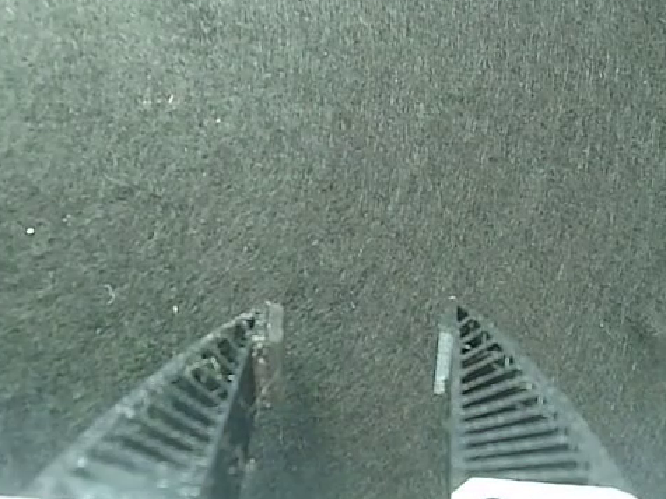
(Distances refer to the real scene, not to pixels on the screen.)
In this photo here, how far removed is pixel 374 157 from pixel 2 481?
0.363 ft

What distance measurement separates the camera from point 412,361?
0.158m

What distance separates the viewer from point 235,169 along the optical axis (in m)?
0.150

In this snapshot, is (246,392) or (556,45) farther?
(556,45)

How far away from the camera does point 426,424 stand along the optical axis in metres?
0.158

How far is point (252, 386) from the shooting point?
0.393ft

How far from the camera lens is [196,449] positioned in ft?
0.309

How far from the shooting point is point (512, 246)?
167 mm

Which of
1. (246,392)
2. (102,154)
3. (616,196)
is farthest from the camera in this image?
(616,196)

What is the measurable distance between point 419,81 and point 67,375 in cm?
11.0

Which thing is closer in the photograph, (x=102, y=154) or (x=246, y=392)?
(x=246, y=392)

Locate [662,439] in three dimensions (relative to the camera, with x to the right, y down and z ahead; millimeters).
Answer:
(87, 50, 174)

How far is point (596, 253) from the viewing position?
0.567 ft

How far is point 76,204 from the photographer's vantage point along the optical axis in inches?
5.54

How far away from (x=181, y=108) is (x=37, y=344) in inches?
2.43

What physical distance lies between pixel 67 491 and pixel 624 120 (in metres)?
0.163

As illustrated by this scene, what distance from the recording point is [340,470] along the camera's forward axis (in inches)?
5.98

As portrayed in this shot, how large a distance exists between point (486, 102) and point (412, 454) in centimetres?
9.1

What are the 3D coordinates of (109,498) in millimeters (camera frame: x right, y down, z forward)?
(-29, 33, 85)

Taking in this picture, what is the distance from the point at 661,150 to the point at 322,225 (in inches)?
3.93

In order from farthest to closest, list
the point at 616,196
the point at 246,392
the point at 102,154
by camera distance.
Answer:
1. the point at 616,196
2. the point at 102,154
3. the point at 246,392

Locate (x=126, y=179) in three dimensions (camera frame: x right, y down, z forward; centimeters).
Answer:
(-4.7, -1.6, 14.4)
